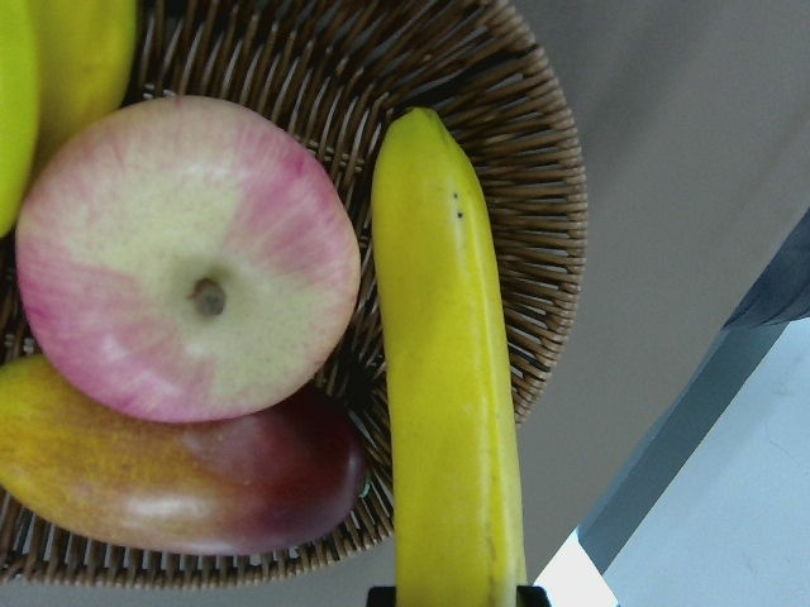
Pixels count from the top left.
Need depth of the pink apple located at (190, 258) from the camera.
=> 13.3 cm.
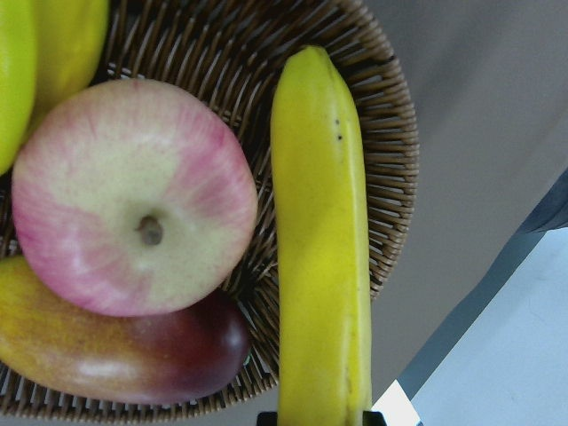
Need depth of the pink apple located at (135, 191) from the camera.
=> 12.8 cm.
